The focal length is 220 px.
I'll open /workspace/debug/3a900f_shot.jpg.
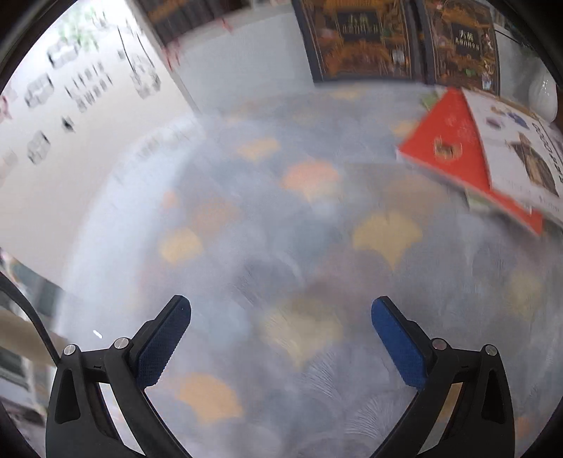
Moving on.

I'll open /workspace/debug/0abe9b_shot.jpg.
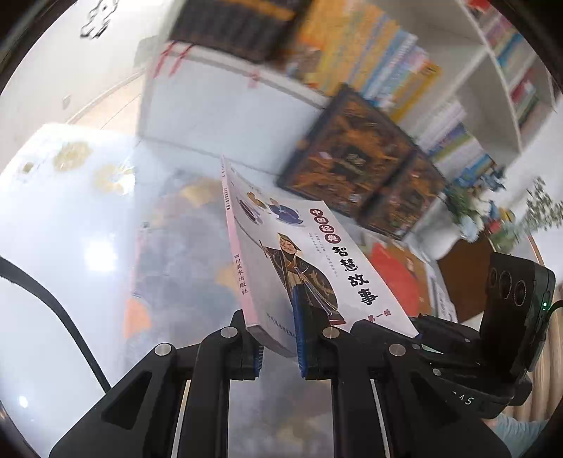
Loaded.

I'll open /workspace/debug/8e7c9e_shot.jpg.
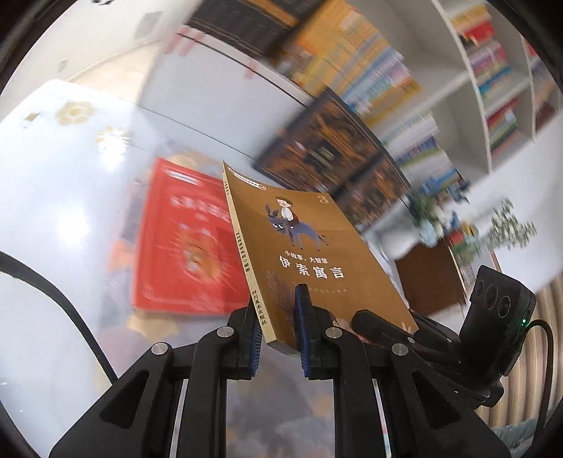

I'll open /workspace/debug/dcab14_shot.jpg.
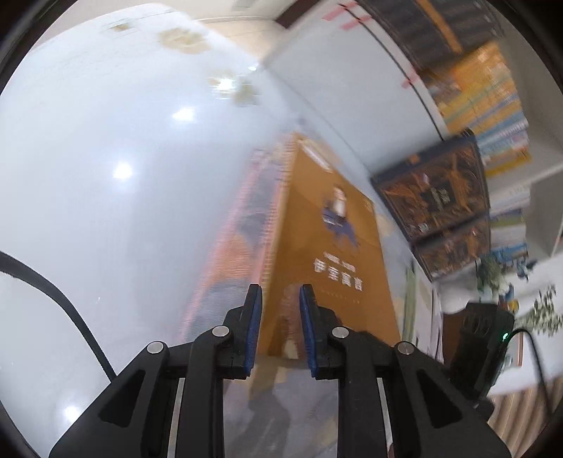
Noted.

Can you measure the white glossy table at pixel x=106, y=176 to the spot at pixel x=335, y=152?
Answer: approx. 12.4 inches
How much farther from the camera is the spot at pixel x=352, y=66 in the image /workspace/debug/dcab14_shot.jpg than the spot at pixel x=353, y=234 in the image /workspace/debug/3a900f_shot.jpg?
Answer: 3.4 inches
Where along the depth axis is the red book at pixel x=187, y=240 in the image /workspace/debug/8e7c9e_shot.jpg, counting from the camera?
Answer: approx. 10.1 inches
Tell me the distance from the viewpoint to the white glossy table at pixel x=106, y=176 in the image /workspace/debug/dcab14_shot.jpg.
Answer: approx. 4.3 inches
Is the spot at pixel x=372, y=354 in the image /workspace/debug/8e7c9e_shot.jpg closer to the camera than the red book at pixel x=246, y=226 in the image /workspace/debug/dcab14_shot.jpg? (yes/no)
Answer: yes
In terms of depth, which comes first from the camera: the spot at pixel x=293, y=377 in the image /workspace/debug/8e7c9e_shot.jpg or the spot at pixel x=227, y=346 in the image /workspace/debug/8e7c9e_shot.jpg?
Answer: the spot at pixel x=227, y=346 in the image /workspace/debug/8e7c9e_shot.jpg
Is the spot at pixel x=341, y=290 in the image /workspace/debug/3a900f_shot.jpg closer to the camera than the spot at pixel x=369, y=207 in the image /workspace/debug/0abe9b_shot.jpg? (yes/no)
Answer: yes
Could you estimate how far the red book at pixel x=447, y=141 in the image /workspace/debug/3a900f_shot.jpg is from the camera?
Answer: approx. 6.3 inches
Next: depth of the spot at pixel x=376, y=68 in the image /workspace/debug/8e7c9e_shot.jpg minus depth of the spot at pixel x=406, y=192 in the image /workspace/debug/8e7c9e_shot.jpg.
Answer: approx. -9.8 inches
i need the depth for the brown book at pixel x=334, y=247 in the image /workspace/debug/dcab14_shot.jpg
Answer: approx. 8.1 inches
